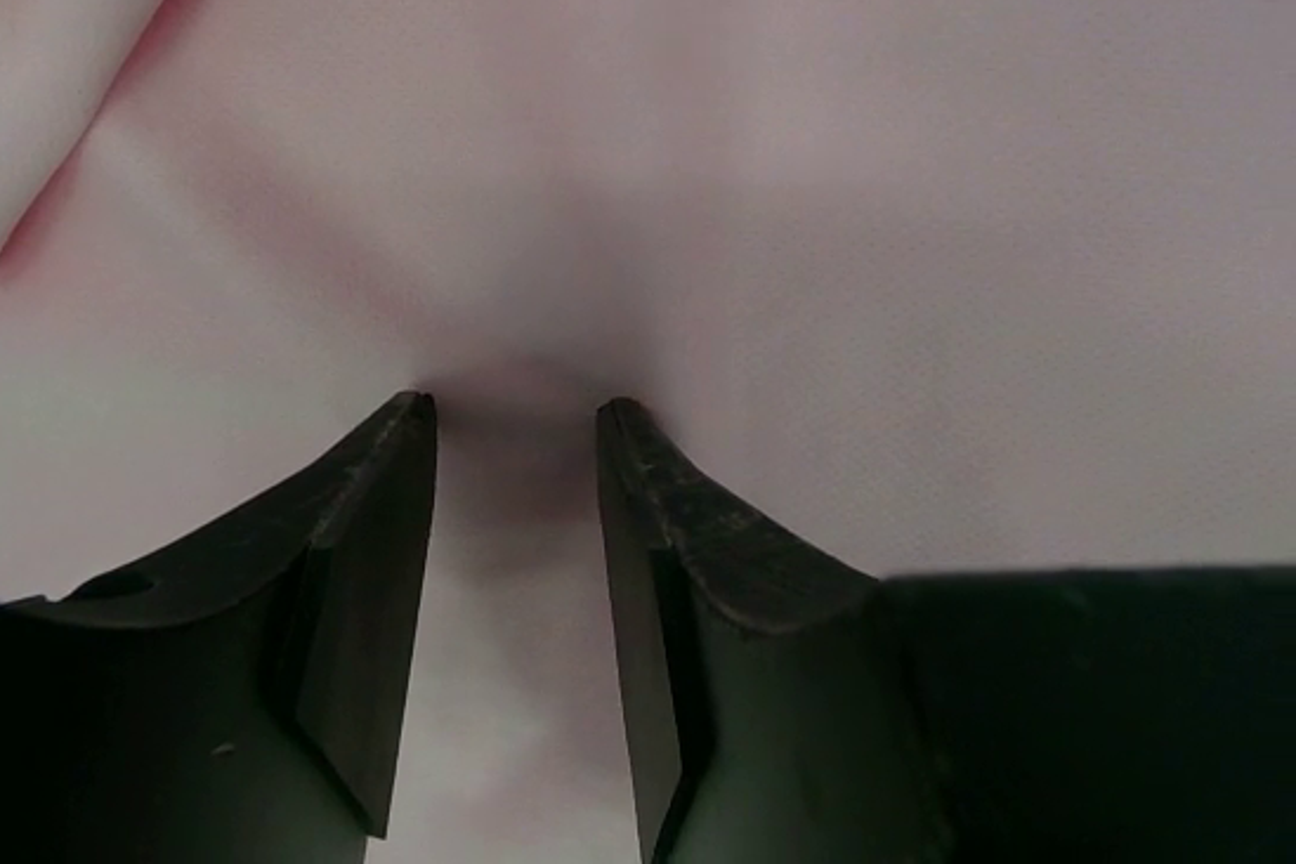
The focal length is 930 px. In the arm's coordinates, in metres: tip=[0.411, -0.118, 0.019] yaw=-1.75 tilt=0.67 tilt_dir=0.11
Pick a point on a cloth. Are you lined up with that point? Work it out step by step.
Cloth: at (841, 121)
Where the gripper would land if it went straight down: (516, 404)
Error right in the picture ~ 0.049 m
Error up in the picture ~ 0.045 m
Picture right, in the arm's axes = (cos(yaw), sin(yaw)) = (cos(-1.75), sin(-1.75)) = (-0.178, -0.984)
Picture up, in the arm's axes = (-sin(yaw), cos(yaw)) = (0.984, -0.178)
Move = error right * picture right + error up * picture up = 0.049 * (-0.178, -0.984) + 0.045 * (0.984, -0.178) = (0.036, -0.056) m
New position = tip + move = (0.411, -0.118) + (0.036, -0.056) = (0.447, -0.174) m
Distance to move = sqrt(0.036**2 + (-0.056)**2) = 0.067 m
Lined up (within 0.02 m)? 0.067 >= 0.02, so no
